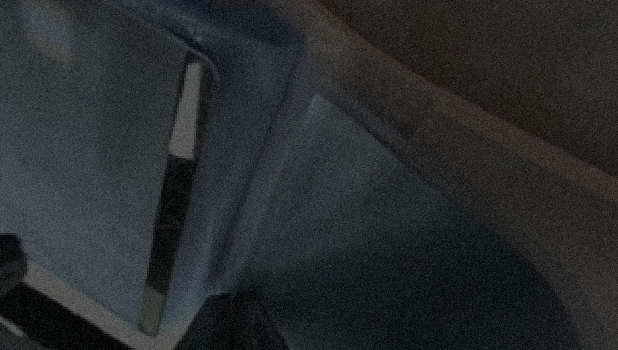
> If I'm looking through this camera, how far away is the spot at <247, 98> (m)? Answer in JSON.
{"answer_m": 0.099}
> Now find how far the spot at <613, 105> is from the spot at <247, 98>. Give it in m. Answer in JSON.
{"answer_m": 0.045}
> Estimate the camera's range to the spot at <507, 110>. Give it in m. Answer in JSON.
{"answer_m": 0.090}
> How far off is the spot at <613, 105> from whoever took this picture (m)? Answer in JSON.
{"answer_m": 0.083}
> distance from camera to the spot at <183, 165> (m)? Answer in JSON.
{"answer_m": 0.113}
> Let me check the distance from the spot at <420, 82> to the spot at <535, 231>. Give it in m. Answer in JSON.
{"answer_m": 0.026}
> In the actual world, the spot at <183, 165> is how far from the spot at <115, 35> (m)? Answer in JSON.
{"answer_m": 0.023}
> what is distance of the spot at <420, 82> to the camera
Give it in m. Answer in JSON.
{"answer_m": 0.090}
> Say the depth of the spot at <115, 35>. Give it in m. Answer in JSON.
{"answer_m": 0.100}
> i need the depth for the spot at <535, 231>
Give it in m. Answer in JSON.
{"answer_m": 0.097}
